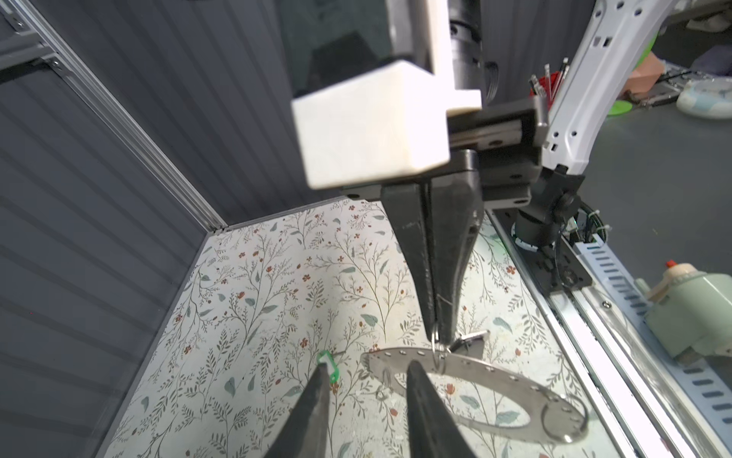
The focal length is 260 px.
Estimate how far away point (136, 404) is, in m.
0.45
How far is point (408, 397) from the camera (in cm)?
8.6
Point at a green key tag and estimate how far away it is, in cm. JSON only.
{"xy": [324, 355], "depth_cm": 40.9}
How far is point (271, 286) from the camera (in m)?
0.54
